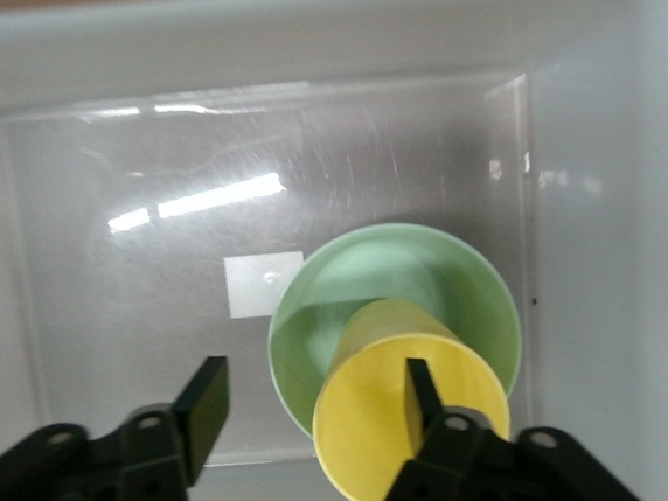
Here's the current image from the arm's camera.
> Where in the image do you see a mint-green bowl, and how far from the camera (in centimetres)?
(x=375, y=291), 25.7 cm
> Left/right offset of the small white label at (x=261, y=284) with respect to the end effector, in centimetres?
left: 3.7 cm
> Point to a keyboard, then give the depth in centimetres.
I'd need a view that shows the keyboard, and this one doesn't.
